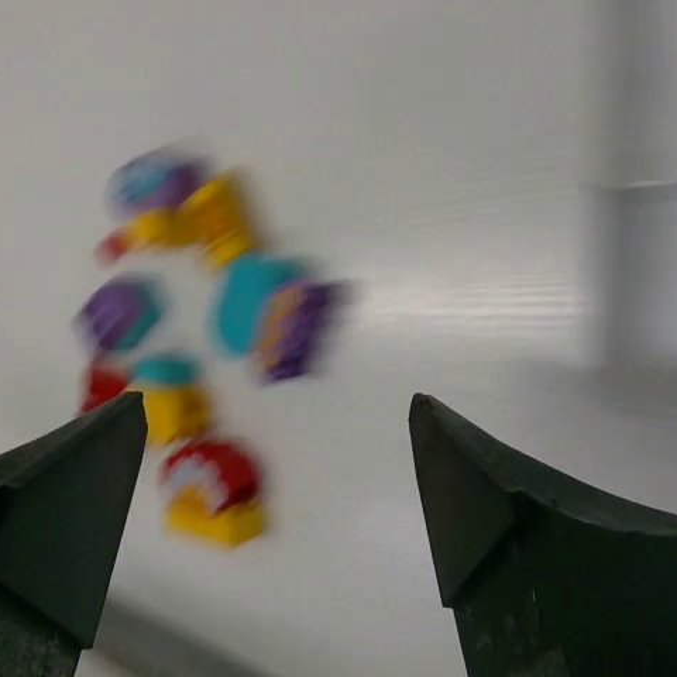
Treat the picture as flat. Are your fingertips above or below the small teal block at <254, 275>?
below
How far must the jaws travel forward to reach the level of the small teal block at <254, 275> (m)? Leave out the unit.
0.153
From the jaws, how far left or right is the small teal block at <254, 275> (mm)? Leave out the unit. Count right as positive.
-20
